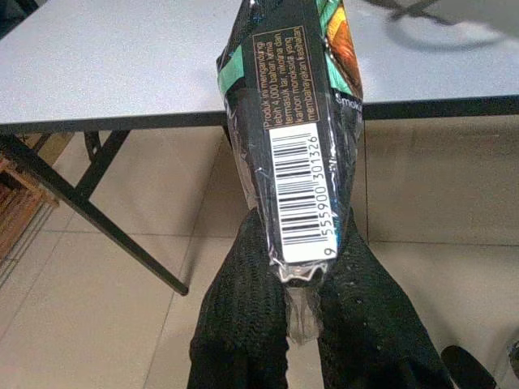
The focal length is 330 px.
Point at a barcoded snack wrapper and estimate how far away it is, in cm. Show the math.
Pixel: (289, 77)
Edge pixels: (232, 148), (361, 124)
Size in pixels = sqrt((361 - 232)**2 + (148 - 124)**2) = 131 px
Physical size ~ 3.2 cm
Distance from the camera = focal length * physical size / size in pixels = 330 * 3.2 / 131 = 8.1 cm
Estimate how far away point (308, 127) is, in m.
0.072
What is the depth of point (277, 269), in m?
0.065
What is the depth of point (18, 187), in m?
1.176
